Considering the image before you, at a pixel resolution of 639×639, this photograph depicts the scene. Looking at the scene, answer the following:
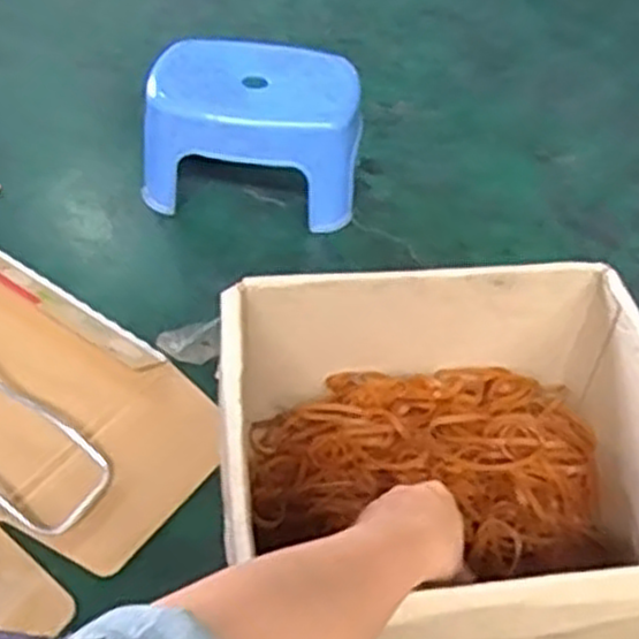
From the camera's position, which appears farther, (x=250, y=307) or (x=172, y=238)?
(x=172, y=238)

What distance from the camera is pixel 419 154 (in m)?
1.146

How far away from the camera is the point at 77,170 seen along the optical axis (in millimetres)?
1065

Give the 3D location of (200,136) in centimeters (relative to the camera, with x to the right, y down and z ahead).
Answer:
(-13.2, -20.3, 95.2)

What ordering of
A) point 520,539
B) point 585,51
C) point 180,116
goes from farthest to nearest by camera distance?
point 585,51, point 180,116, point 520,539

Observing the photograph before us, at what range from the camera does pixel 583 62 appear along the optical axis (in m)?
1.307

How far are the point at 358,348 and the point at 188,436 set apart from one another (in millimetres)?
172

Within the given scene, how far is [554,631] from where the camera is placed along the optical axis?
0.537m

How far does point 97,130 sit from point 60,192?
0.121m

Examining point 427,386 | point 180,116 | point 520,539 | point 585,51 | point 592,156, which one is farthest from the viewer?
point 585,51

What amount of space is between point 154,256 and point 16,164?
228 millimetres

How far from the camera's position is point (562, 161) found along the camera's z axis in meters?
1.127

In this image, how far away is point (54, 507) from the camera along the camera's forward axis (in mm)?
741

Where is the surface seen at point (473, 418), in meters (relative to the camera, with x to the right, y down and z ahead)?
(0.124, 0.080, 0.707)

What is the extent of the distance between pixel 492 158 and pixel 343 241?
0.258m

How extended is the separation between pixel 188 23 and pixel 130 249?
1.780 ft

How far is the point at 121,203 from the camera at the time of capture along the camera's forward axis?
1.035m

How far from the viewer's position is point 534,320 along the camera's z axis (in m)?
0.742

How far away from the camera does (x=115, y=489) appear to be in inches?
29.42

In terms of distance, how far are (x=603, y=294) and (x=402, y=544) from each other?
0.333 metres

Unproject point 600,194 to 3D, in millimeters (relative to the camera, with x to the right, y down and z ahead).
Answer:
(353, -158, 1090)

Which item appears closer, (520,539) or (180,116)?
(520,539)

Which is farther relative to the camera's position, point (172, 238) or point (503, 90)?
point (503, 90)
